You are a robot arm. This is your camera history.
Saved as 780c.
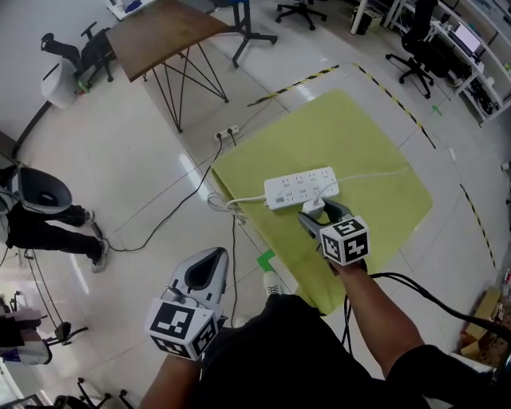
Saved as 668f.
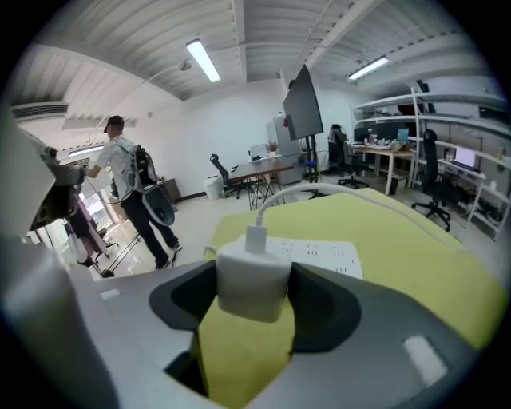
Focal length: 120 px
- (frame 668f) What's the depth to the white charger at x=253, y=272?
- It's roughly 0.07 m from the lens.
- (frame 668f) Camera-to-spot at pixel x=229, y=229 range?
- 0.34 m from the camera.
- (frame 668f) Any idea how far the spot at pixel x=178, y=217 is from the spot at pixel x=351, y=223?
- Around 2.88 m, point to point.
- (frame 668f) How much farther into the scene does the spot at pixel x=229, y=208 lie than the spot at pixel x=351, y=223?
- Roughly 2.11 m farther from the camera.
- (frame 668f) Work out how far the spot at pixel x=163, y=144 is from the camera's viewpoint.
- About 2.71 m.
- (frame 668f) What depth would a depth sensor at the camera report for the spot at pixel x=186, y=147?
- I'd say 2.81 m.
